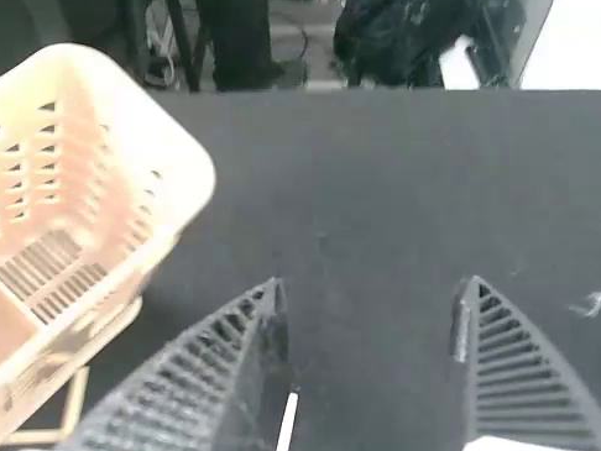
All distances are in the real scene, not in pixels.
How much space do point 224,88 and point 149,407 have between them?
38.10 inches

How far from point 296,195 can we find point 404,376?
13.1cm

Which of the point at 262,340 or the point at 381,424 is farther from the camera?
the point at 381,424

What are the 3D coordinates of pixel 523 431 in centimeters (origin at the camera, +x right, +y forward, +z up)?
(3.3, 8.3, -3.0)

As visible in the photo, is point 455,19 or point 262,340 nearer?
point 262,340

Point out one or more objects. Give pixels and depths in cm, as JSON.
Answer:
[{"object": "thin pale stick", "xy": [283, 446], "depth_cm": 28.6}]

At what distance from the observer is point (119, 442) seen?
0.277 feet

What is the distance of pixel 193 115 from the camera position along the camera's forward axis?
40.1cm

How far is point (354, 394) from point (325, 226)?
10.3 cm

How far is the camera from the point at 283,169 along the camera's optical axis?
373 mm

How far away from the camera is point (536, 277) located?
0.326 meters

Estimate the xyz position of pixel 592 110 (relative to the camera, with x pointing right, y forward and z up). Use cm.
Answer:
(20.8, 38.8, 8.2)

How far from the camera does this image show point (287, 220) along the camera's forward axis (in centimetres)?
35.2

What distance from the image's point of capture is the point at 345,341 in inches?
12.24

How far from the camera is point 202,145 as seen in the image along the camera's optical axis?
0.388m

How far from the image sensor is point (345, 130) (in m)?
0.388

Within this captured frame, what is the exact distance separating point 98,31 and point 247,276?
1.711ft

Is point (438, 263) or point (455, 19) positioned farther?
point (455, 19)
